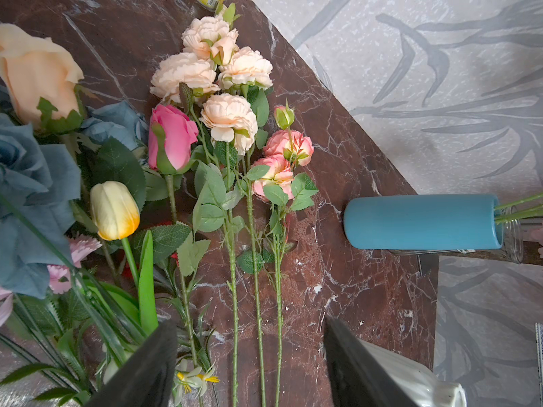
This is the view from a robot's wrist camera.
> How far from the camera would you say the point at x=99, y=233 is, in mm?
Depth: 165 mm.
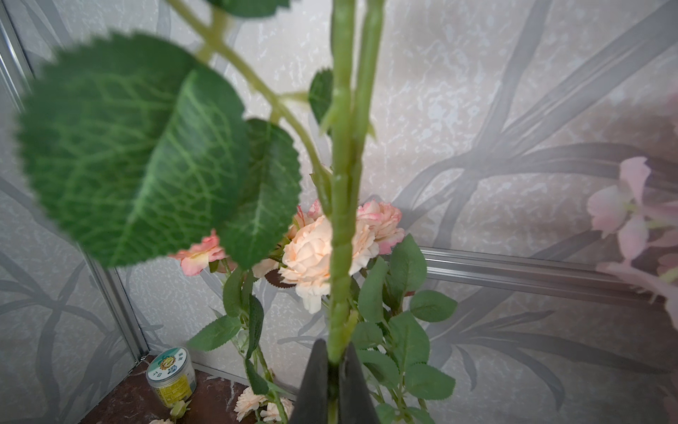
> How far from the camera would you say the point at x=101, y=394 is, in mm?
Depth: 623 mm.
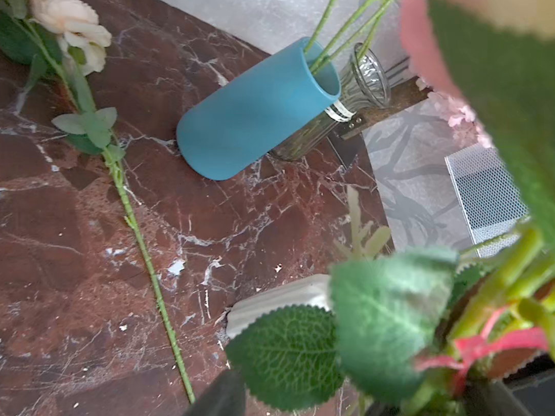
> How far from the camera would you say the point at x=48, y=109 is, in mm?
Depth: 406 mm.
